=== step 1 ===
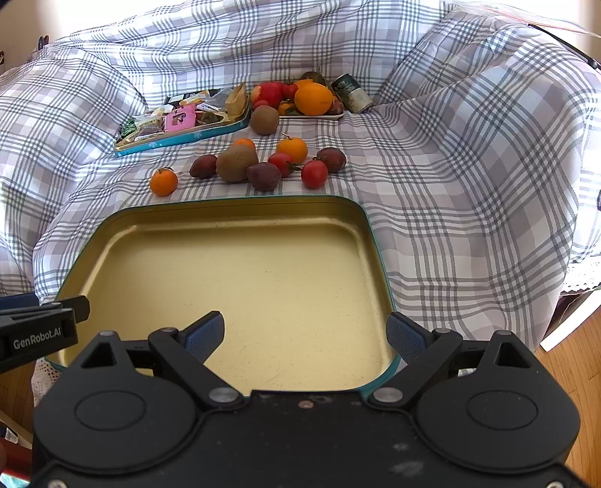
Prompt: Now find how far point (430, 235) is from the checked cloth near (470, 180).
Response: Somewhere around 0.113 m.

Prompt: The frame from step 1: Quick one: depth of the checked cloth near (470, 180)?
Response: Roughly 0.326 m.

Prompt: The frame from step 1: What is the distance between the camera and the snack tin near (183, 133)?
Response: The camera is 0.471 m from the snack tin near (183, 133).

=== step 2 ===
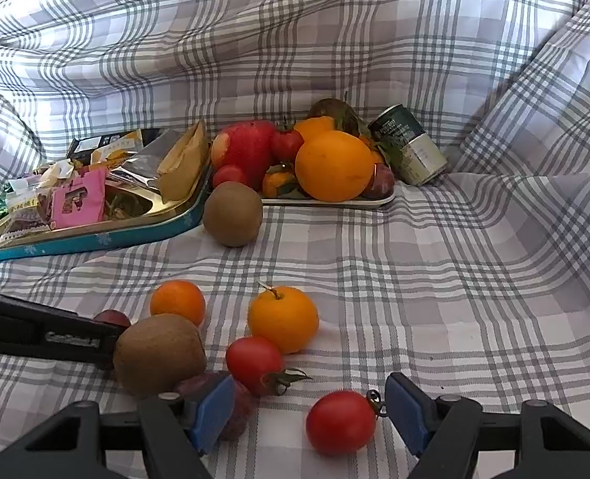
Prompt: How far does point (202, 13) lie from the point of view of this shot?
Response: That's 0.418 m.

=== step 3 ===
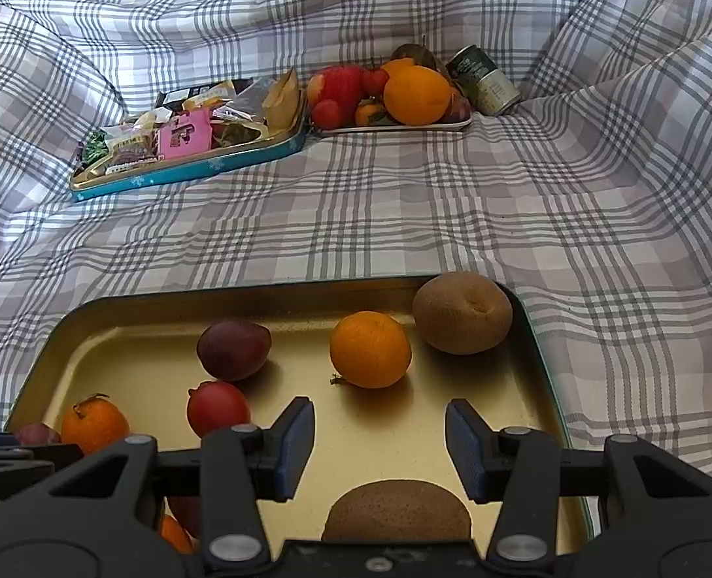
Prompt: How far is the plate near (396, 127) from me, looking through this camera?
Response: Estimated at 0.526 m.

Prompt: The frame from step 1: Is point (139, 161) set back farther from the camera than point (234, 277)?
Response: Yes

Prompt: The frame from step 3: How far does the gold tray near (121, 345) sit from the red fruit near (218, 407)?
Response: I'd say 0.122 m.

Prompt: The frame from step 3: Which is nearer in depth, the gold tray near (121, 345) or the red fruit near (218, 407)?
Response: I'd say the red fruit.

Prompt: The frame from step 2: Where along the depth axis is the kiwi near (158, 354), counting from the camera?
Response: It's about 0.207 m away.

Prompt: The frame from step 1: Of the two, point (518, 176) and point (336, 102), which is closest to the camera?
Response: I'd say point (518, 176).

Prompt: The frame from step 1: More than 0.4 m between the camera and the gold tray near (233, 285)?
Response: No

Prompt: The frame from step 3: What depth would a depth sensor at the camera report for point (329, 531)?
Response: 0.179 m from the camera.

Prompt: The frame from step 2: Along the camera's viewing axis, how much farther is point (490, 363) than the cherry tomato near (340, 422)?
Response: 0.044 m more distance.

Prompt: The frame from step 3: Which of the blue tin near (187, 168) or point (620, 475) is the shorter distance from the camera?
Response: That's point (620, 475).

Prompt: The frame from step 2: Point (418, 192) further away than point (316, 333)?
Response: Yes

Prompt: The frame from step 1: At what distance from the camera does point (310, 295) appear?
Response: Roughly 0.248 m.

